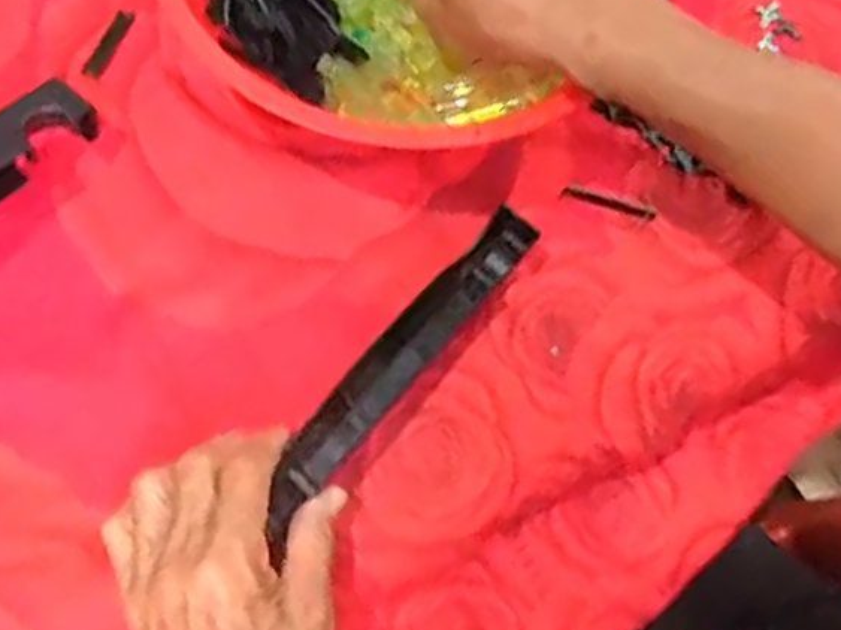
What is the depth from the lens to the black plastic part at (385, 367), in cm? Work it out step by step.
Opposite edges: (517, 213), (264, 536)
Real size across the view ≈ 18.6 cm
Size in pixels = √((517 - 264)² + (536 - 213)²) = 410 px
Focal length ≈ 910 px
Depth = focal length · real size / size in pixels = 910 · 18.6 / 410 = 41.3 cm
